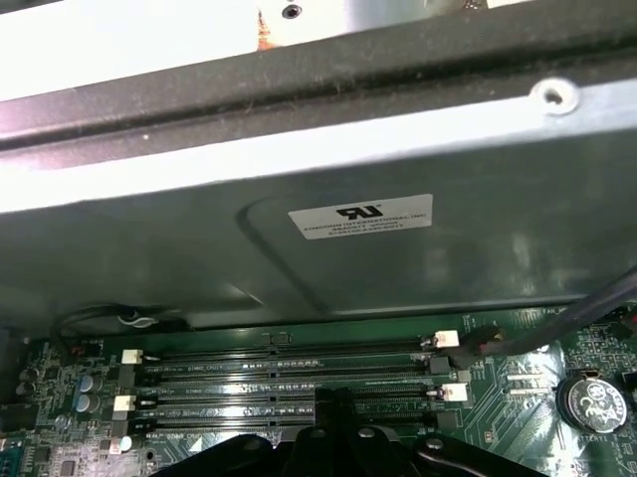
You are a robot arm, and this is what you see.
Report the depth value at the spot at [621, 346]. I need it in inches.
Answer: Roughly 6.2 in
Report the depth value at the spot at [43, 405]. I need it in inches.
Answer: Roughly 7.7 in
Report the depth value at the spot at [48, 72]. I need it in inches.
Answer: Roughly 12.3 in
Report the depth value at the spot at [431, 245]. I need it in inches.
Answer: Roughly 4.0 in
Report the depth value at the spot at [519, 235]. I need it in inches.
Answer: Roughly 3.7 in
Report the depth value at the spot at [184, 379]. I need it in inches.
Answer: Roughly 7.2 in
